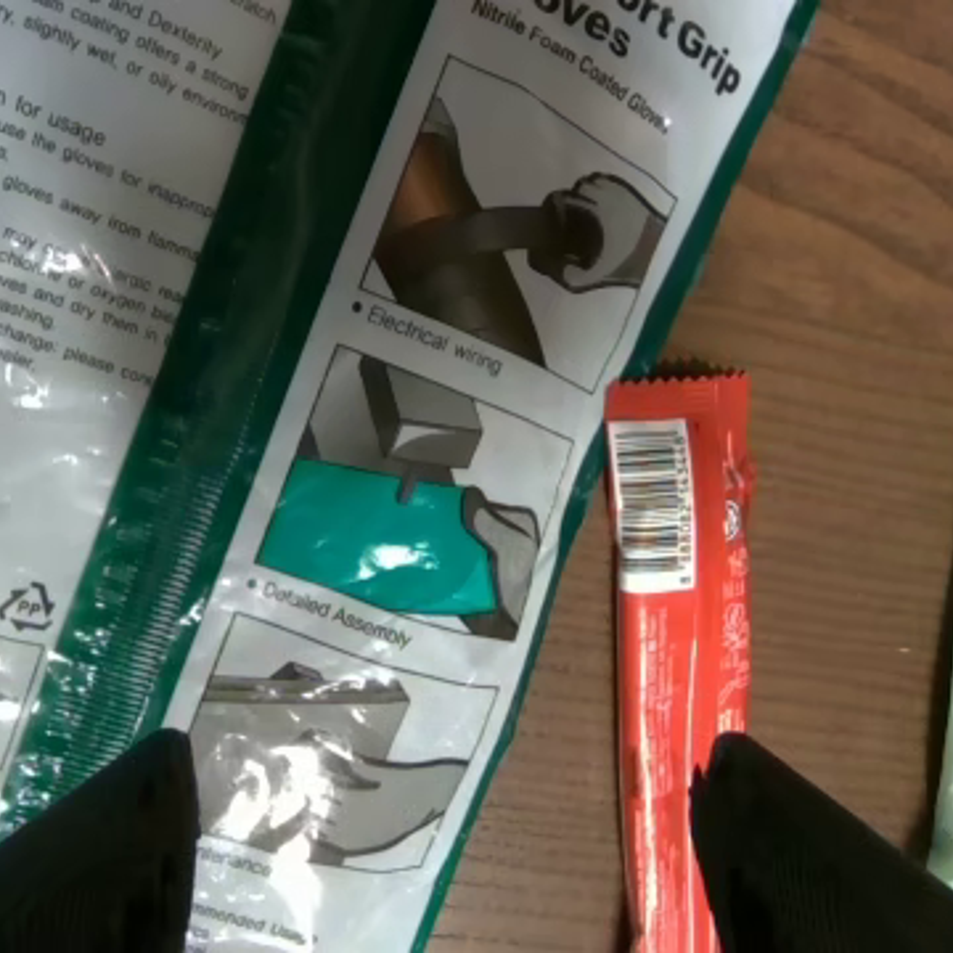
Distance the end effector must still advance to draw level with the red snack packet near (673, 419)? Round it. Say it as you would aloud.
eight centimetres
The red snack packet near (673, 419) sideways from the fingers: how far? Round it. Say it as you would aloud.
right four centimetres
